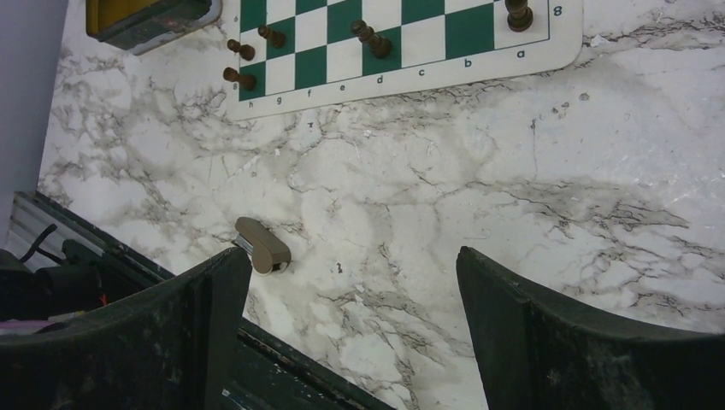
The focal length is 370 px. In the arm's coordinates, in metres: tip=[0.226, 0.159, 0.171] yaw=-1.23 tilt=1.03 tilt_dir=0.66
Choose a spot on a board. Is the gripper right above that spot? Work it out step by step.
Board: at (456, 44)
Where the gripper would land: (453, 244)
Offset right in the image ≈ 0.009 m
Offset up in the image ≈ 0.155 m
Image right, in the arm's axes = (cos(yaw), sin(yaw)) = (cos(-1.23), sin(-1.23)) = (0.334, -0.942)
Image up, in the arm's axes = (-sin(yaw), cos(yaw)) = (0.942, 0.334)
Move = offset right · image right + offset up · image up = 0.009 · (0.334, -0.942) + 0.155 · (0.942, 0.334) = (0.149, 0.043) m
Goal = tip + move = (0.226, 0.159) + (0.149, 0.043) = (0.375, 0.202) m
Distance to move = √(0.149² + 0.043²) = 0.155 m
Lined up (within 0.02 m)? 0.155 ≥ 0.02, so no
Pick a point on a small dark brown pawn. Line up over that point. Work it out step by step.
Small dark brown pawn: at (273, 36)
Where the gripper would land: (453, 244)
Offset right in the image ≈ -0.163 m
Offset up in the image ≈ 0.200 m
Image right, in the arm's axes = (cos(yaw), sin(yaw)) = (cos(-1.23), sin(-1.23)) = (0.334, -0.942)
Image up, in the arm's axes = (-sin(yaw), cos(yaw)) = (0.942, 0.334)
Move = offset right · image right + offset up · image up = -0.163 · (0.334, -0.942) + 0.200 · (0.942, 0.334) = (0.134, 0.220) m
Goal = tip + move = (0.226, 0.159) + (0.134, 0.220) = (0.360, 0.379) m
Distance to move = √(0.134² + 0.220²) = 0.258 m
Already lined up (within 0.02 m)? 0.258 ≥ 0.02, so no
